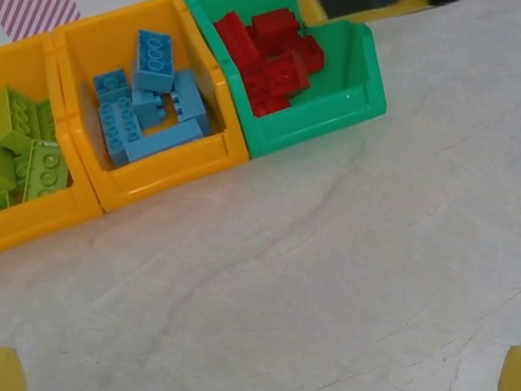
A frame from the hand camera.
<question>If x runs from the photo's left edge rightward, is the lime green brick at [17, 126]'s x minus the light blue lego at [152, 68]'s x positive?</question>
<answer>no</answer>
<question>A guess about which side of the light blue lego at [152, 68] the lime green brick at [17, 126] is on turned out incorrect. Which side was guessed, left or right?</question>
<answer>right</answer>
